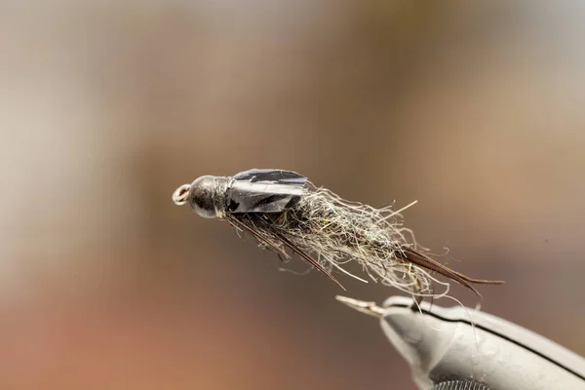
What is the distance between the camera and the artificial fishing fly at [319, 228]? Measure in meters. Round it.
Around 0.03 m
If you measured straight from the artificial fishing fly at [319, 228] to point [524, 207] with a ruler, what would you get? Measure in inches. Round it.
Around 1 in
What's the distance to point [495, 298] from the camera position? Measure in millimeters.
Around 46 mm
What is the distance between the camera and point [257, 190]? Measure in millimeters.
Around 33 mm
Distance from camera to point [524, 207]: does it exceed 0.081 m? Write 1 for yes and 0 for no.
0
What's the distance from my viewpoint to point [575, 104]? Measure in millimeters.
Around 46 mm
